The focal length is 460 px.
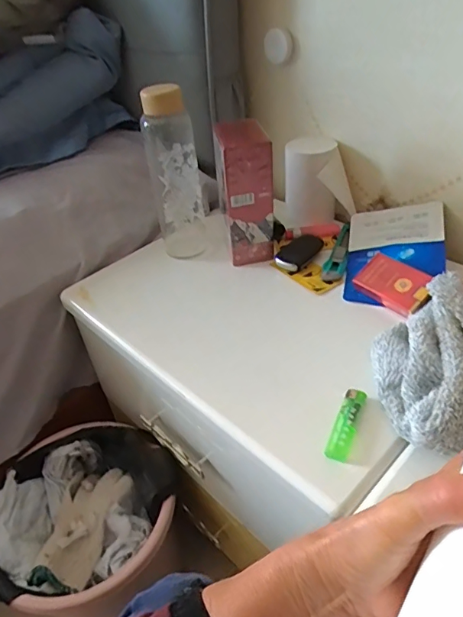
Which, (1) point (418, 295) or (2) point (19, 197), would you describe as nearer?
(1) point (418, 295)

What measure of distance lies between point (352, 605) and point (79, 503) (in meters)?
0.513

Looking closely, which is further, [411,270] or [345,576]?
[411,270]

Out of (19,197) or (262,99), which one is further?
(262,99)

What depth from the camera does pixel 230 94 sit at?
0.772m

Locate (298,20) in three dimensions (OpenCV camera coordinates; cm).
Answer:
(9.4, -40.4, 64.7)

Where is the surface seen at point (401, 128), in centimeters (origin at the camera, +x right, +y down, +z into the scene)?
(23.2, -24.6, 63.1)

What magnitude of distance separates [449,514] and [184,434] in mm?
431

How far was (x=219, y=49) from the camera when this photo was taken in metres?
0.711

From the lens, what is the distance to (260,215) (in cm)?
62.3

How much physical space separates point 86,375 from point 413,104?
625 millimetres

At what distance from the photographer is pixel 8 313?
613 millimetres

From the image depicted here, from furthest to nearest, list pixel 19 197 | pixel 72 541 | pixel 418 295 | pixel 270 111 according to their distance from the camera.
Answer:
pixel 270 111 → pixel 19 197 → pixel 72 541 → pixel 418 295

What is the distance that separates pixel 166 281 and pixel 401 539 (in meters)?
0.500

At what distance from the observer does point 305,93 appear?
0.701m

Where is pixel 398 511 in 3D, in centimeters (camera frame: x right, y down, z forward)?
(8.0, 9.7, 22.2)

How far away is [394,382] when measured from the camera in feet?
1.480

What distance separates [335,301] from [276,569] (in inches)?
15.27

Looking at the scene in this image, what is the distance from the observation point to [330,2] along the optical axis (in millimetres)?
597

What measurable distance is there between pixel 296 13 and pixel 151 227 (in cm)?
36.7

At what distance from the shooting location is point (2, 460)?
68.9 centimetres

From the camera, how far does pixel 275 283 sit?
0.638 m

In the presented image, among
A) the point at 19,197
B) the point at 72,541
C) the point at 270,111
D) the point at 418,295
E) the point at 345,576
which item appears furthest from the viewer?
the point at 270,111
